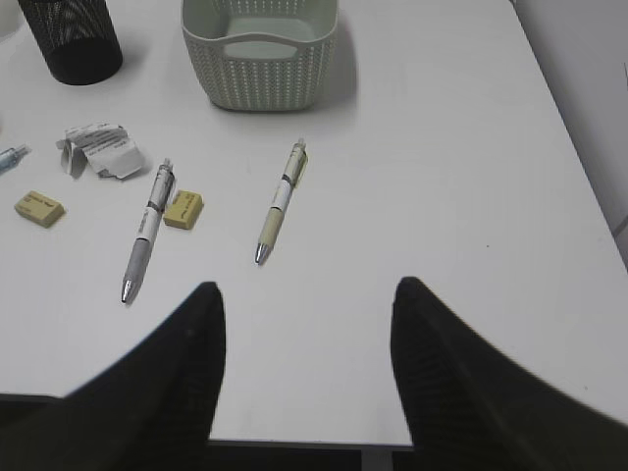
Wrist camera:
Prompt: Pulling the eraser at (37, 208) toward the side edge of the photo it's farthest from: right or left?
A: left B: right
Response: B: right

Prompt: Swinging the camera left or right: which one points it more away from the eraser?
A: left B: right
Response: B: right

